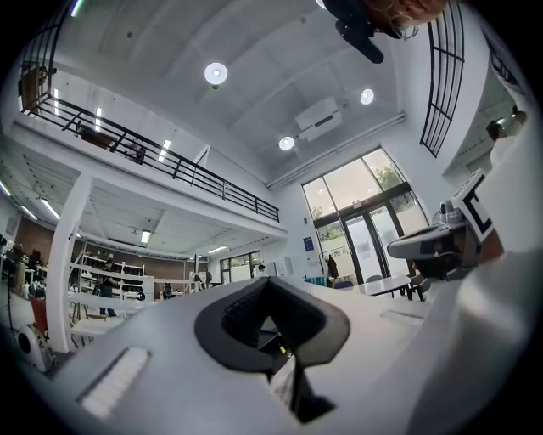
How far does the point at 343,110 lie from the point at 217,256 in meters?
9.530

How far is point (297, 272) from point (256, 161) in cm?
482.0

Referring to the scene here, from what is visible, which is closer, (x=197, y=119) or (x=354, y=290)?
(x=354, y=290)

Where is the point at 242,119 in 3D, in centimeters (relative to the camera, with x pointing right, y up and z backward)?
(-96.0, 342.9, -390.7)

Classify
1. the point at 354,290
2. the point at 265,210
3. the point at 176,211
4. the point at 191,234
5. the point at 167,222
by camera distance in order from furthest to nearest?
1. the point at 265,210
2. the point at 191,234
3. the point at 167,222
4. the point at 176,211
5. the point at 354,290

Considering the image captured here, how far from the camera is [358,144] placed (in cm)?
407.0

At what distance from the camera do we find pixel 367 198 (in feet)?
12.294

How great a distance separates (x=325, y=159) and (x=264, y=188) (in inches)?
109.46

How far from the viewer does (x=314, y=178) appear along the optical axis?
16.939 ft

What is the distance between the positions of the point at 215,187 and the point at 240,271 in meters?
4.845

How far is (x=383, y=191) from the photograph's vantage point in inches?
136.04

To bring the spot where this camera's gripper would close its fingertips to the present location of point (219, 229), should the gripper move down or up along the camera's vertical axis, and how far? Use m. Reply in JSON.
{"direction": "down", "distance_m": 0.391}

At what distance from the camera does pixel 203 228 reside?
11.501 feet

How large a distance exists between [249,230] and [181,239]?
269.3 centimetres

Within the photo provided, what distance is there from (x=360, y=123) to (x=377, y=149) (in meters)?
1.284

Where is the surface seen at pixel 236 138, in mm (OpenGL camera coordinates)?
(-1281, 3017, -4486)

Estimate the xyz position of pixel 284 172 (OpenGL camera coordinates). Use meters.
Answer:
(0.714, 1.962, -5.728)

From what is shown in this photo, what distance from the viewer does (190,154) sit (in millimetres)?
4669

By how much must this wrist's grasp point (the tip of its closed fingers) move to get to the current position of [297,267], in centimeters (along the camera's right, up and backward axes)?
(99.8, -180.1, -422.7)

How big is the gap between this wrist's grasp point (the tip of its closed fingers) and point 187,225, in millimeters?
3833

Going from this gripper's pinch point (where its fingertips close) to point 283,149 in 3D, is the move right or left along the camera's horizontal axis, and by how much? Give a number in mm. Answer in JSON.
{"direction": "right", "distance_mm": 506}

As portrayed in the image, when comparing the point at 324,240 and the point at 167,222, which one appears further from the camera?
the point at 324,240

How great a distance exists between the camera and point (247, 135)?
14.713 ft

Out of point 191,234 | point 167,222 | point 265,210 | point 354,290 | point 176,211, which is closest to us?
point 354,290

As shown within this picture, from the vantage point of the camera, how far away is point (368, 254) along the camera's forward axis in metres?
3.333

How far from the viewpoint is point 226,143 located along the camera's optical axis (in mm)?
4085
